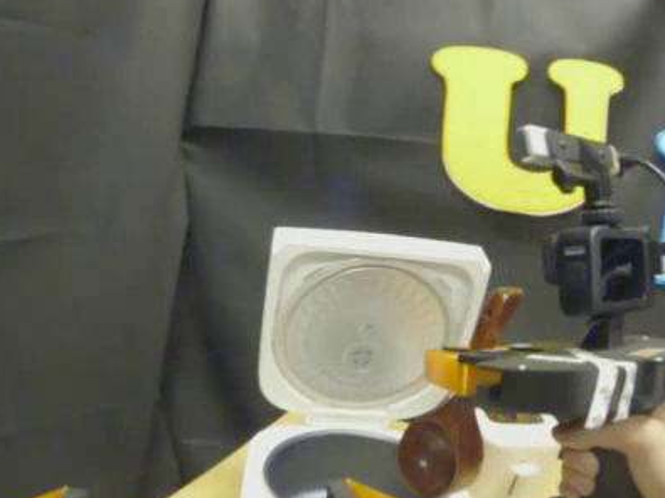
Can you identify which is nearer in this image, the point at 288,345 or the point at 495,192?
the point at 288,345

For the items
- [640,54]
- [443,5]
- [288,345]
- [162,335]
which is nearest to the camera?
[288,345]

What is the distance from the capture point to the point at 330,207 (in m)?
1.14

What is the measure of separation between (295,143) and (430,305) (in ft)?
2.08

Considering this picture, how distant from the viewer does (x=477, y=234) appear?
1.06 metres

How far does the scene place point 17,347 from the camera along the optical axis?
2.691 ft

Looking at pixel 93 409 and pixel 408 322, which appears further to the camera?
pixel 93 409

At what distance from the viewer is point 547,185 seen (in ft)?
3.28

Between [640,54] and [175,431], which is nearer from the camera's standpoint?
[640,54]

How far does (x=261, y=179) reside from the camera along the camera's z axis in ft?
3.87

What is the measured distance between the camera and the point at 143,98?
1.06m

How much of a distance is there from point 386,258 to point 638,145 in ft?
2.25

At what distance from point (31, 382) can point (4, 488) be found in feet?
0.85

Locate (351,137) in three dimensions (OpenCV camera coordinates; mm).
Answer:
(46, -270, 1128)

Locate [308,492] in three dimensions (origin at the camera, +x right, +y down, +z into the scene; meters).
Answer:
(-0.017, 0.370, 0.658)

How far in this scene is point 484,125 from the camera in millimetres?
1036

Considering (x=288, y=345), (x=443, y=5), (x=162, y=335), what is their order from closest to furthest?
(x=288, y=345) < (x=443, y=5) < (x=162, y=335)

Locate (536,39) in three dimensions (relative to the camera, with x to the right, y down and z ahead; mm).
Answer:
(450, -488, 996)

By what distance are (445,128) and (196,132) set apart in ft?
1.90

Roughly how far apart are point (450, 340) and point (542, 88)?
65.8 centimetres

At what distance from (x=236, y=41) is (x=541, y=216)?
827 millimetres

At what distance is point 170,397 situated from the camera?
4.073 ft

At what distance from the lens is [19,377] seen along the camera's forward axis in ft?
2.71
